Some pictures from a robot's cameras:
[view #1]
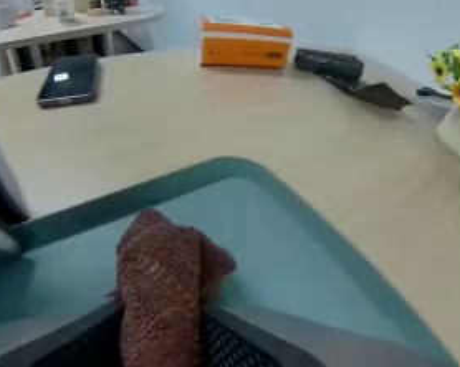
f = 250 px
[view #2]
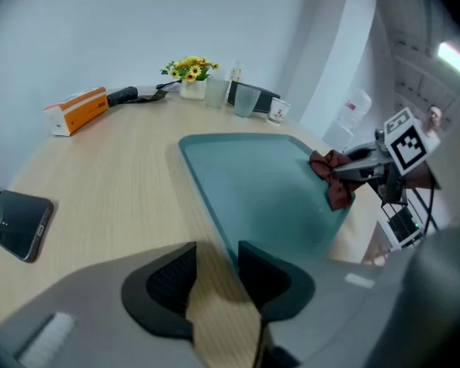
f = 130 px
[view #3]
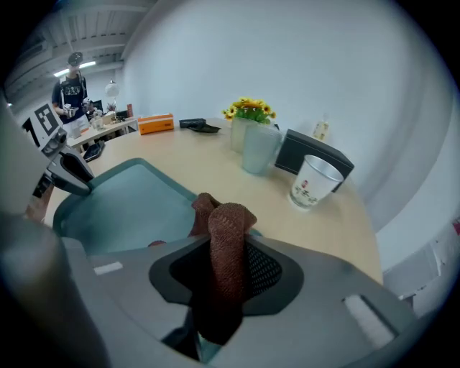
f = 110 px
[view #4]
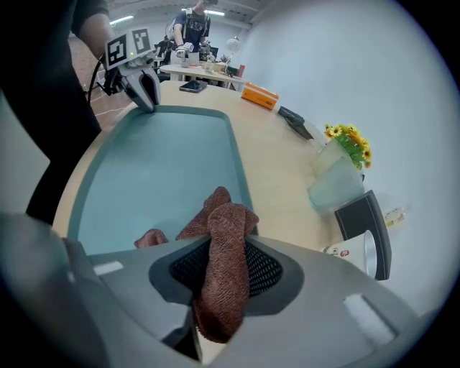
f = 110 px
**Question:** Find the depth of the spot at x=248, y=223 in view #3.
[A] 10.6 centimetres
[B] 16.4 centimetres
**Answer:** [A]

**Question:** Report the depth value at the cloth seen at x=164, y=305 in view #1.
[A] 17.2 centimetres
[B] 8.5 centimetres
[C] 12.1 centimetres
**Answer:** [B]

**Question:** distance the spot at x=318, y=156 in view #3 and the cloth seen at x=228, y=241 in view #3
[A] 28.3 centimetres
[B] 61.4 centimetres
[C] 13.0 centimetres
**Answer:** [A]

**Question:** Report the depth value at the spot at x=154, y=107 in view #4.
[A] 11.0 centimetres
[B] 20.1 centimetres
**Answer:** [B]

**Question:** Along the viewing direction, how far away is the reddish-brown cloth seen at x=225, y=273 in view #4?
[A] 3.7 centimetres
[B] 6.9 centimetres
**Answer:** [B]

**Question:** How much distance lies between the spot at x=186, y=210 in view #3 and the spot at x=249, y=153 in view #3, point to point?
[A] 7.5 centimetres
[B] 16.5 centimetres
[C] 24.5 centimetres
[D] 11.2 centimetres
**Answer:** [B]

